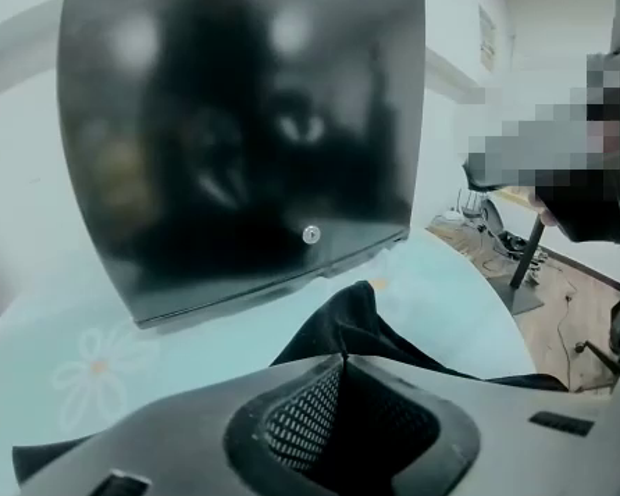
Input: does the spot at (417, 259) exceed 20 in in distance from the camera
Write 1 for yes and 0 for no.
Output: 0
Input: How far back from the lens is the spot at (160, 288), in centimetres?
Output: Its depth is about 18.4 cm.
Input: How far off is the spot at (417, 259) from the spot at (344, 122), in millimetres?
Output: Straight line: 226 mm.
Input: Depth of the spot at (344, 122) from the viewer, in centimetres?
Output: I'd estimate 19.4 cm.
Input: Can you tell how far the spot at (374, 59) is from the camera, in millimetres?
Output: 174 mm or so.
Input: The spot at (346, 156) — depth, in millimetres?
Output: About 213 mm from the camera.
